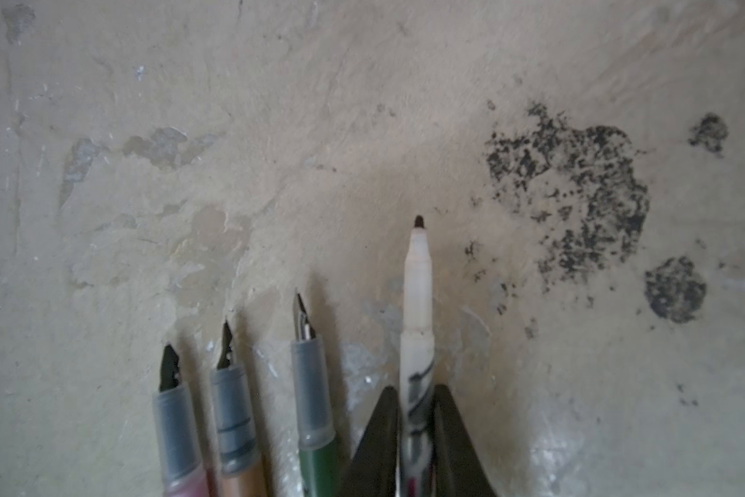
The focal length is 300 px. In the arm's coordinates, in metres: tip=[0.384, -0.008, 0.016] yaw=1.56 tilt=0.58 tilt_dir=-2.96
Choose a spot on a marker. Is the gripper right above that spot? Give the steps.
Marker: at (417, 464)
Where the gripper would land: (408, 404)
Error right in the image: about 0.005 m
Error up in the image: about -0.007 m
Image right, in the arm's axes = (cos(yaw), sin(yaw)) = (cos(1.56), sin(1.56)) = (0.011, 1.000)
Image up, in the arm's axes = (-sin(yaw), cos(yaw)) = (-1.000, 0.011)
Move = error right * image right + error up * image up = 0.005 * (0.011, 1.000) + (-0.007) * (-1.000, 0.011) = (0.007, 0.005) m
Goal = tip + move = (0.384, -0.008) + (0.007, 0.005) = (0.391, -0.003) m
Length of the move = sqrt(0.007^2 + 0.005^2) = 0.009 m
Lined up (within 0.02 m)? 0.009 < 0.02, so yes
